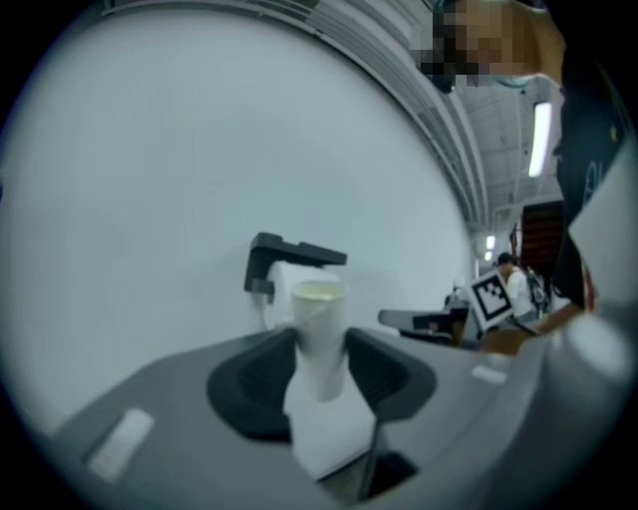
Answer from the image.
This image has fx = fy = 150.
Is the point at (256, 328) out past 10 centimeters from the camera? Return a boolean.
true
The point at (429, 296) — depth?
75.9 centimeters
Say which is nearer to the lens: the point at (415, 231) or the point at (238, 159).
the point at (238, 159)
From this vantage point, how far off is the point at (256, 270)?
26.8 centimeters
From the camera, how far is the point at (308, 207)?
35.3 centimeters
